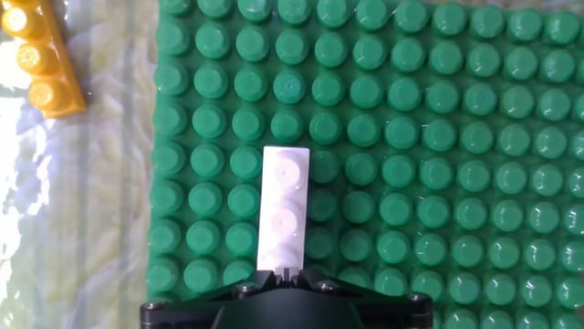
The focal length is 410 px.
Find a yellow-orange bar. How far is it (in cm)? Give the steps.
Pixel: (29, 23)
Endpoints: (18, 64), (65, 47)
Span in the image = √((65 − 18)² + (64 − 47)²) = 50 px
Physical span ≈ 4.2 cm
Distance from the camera = focal length × physical span ÷ span in the image = 410 × 4.2 ÷ 50 = 34.4 cm
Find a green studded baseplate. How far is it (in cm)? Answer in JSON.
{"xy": [424, 92], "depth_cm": 34.3}
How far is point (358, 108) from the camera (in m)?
0.34
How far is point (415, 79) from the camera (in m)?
0.34
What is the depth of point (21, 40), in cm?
37.7
